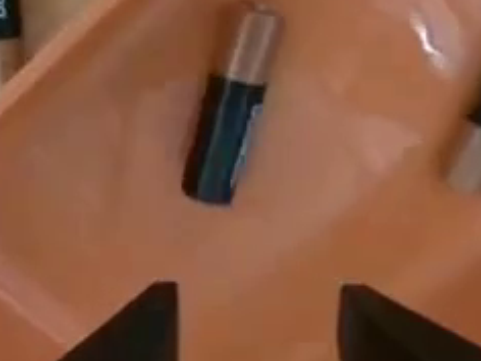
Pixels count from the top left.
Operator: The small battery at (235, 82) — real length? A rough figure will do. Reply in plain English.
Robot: Around 5 centimeters, longest side.
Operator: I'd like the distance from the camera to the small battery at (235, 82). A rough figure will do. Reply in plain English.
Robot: Looks like 15 centimeters.
